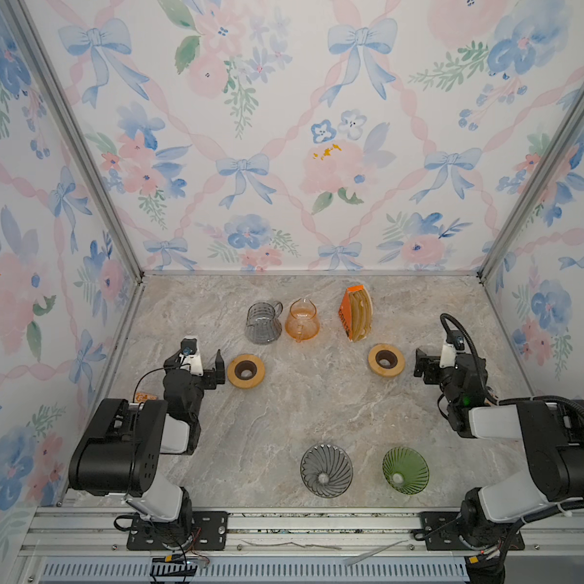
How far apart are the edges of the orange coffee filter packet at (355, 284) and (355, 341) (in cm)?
16.8
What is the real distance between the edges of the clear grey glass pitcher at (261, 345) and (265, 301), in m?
0.13
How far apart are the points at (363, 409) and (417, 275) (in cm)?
56.3
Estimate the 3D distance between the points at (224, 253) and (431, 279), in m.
0.71
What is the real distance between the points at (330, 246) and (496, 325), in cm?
56.9
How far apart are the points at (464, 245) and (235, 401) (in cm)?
89.1
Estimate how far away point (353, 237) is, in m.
1.18
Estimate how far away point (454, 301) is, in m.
1.18
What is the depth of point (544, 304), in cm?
99.9
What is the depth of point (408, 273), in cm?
129.6
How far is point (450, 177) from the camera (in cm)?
102.5
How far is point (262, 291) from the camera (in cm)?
120.3
